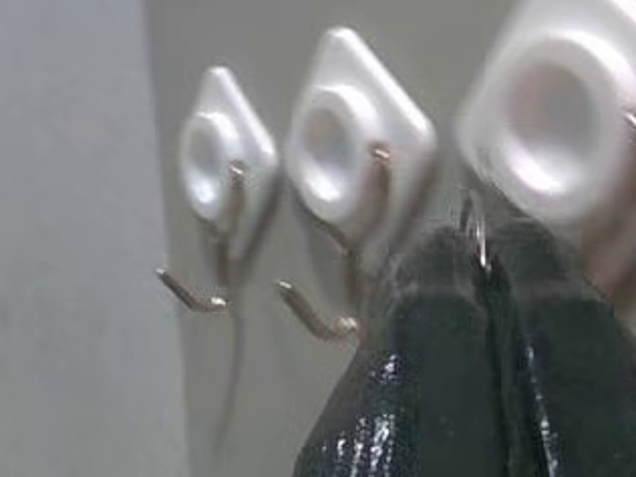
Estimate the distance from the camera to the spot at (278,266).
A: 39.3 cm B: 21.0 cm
B
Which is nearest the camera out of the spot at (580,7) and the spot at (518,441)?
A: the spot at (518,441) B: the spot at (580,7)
A
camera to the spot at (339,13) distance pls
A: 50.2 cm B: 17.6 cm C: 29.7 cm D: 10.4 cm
B
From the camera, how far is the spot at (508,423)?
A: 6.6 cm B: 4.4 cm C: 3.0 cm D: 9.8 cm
A
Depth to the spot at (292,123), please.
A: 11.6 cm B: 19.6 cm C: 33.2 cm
B
